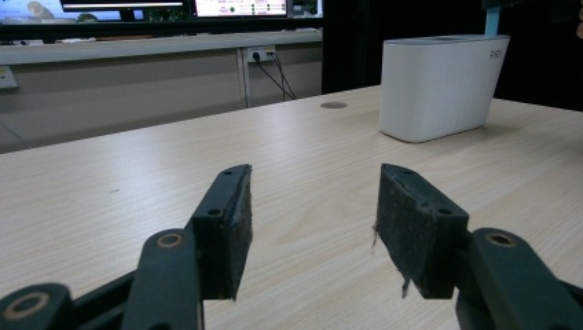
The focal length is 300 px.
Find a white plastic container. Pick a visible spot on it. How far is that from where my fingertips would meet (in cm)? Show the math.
Where the fingertips would meet: pixel (317, 184), depth ~ 11.4 cm
White plastic container: pixel (440, 69), depth ~ 31.8 cm
Forward = object depth - fingertip depth = 31.8 - 11.4 = 20.4 cm
Right of the fingertips ~ 15.0 cm
Down from the fingertips ~ -11.0 cm
Distance = sqrt(forward**2 + right**2 + down**2) = sqrt(20.4**2 + 15.0**2 + (-11.0)**2) = 27.6 cm
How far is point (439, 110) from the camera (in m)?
0.342
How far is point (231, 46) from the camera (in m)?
1.530
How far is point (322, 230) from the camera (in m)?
0.214
